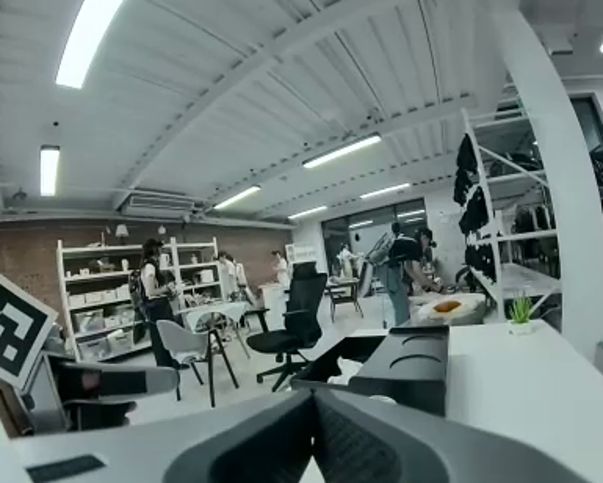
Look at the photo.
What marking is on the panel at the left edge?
It has a black and white square pattern, like a fiducial marker.
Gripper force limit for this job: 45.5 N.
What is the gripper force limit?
The gripper force limit is 45.5 N.
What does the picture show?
A wide-angle view from a gripper shows a bright workshop-like room with shelves, tables, chairs and several people, and a dark open container on a white table in front.
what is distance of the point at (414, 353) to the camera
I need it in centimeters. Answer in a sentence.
The z-distance from the camera to the point at (414, 353) is 36 cm.
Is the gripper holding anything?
No, nothing can be seen held in the gripper.
